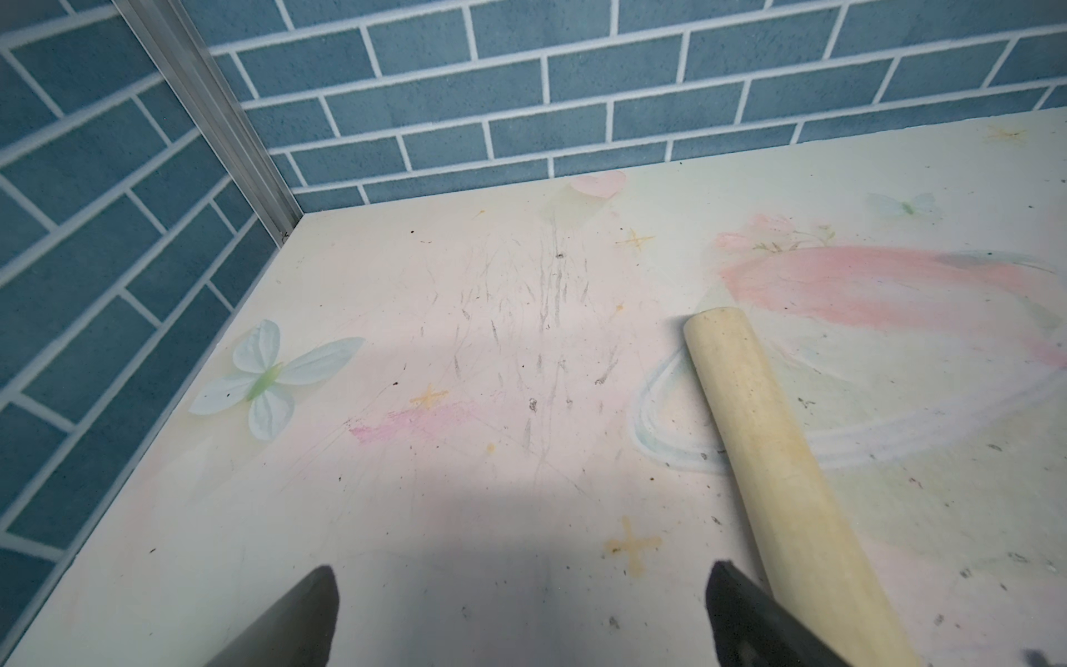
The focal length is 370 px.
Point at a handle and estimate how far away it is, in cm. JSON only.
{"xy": [824, 582], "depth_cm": 13.1}
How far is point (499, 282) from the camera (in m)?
0.28
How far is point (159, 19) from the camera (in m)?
0.29
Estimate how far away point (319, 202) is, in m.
0.40
